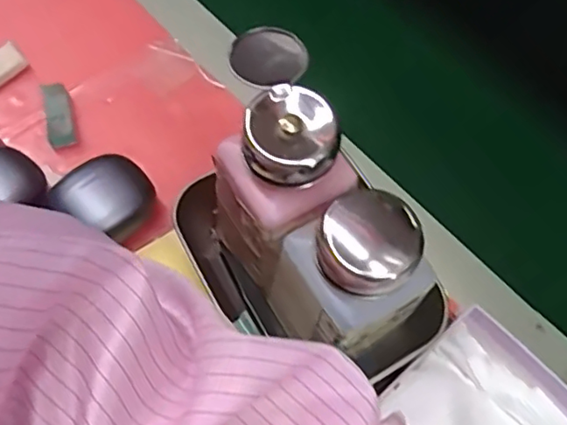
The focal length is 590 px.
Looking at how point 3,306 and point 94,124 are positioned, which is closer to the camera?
point 3,306

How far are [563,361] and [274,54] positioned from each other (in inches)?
9.40

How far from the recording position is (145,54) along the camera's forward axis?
1.342 ft

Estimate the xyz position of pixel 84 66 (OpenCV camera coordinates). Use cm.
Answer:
(-13.6, -10.0, 39.7)

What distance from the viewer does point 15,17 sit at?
1.335 ft

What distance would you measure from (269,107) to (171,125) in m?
0.18

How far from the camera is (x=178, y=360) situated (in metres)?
0.19

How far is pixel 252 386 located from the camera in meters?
0.18

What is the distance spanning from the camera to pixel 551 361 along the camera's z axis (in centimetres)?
34.2

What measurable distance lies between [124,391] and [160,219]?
0.573ft

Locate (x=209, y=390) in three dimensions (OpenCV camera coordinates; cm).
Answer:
(-2.1, 5.1, 17.1)

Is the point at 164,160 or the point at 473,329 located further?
the point at 164,160

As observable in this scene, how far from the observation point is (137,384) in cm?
17.8

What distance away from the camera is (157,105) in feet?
1.32

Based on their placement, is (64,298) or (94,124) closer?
(64,298)

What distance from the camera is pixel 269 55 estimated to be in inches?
9.78

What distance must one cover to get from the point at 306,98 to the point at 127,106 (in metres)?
0.20

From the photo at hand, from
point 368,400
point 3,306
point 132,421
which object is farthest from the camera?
point 368,400

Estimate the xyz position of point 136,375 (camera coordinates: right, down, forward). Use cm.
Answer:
(-4.4, 4.9, 17.9)

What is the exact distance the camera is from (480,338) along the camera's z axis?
0.33m

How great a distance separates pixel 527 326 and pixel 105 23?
34.0 centimetres

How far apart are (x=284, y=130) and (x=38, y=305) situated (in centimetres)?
11.4

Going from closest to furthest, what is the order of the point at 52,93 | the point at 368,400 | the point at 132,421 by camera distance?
the point at 132,421
the point at 368,400
the point at 52,93
